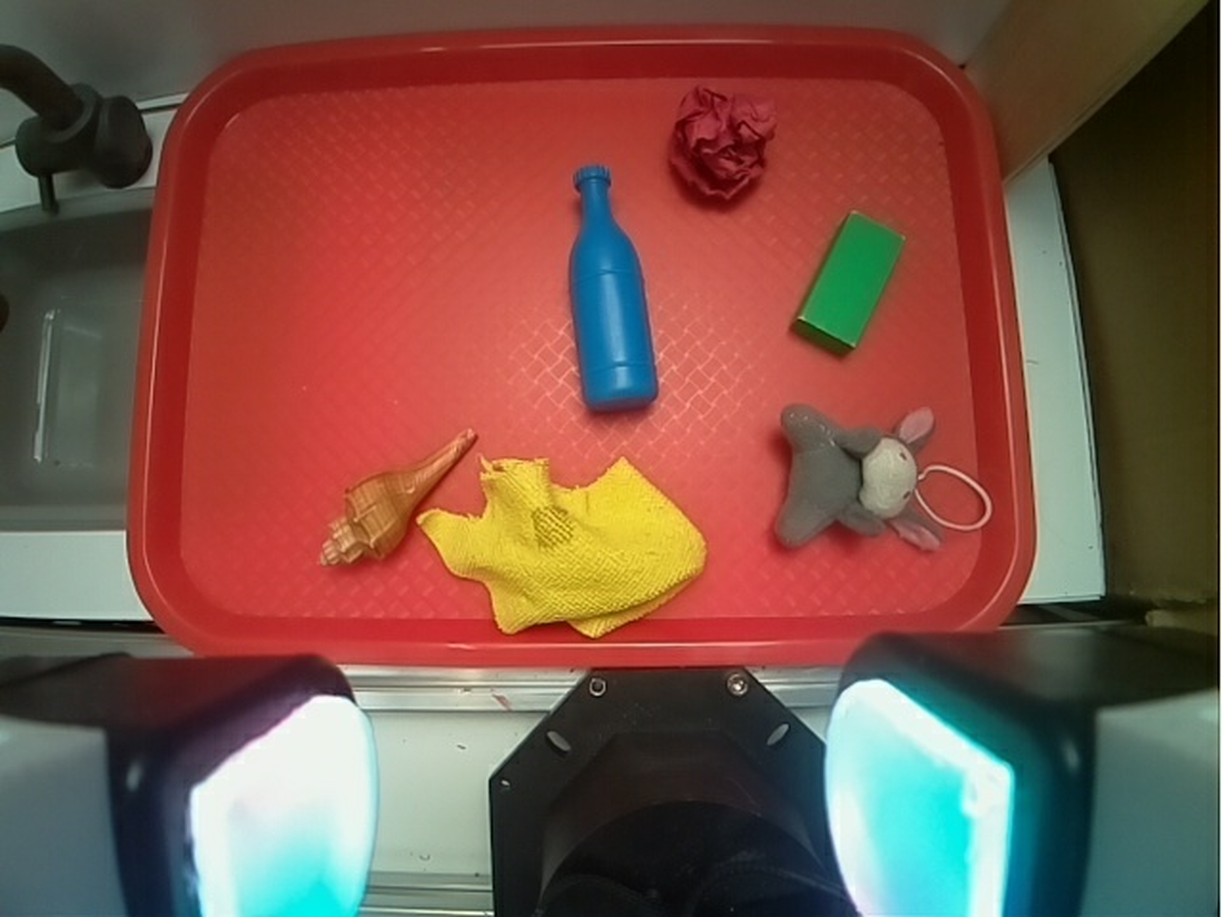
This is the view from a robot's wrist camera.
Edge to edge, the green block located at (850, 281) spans 31 mm.
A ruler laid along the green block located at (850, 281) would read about 65 mm.
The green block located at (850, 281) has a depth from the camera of 285 mm.
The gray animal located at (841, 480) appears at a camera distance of 263 mm.
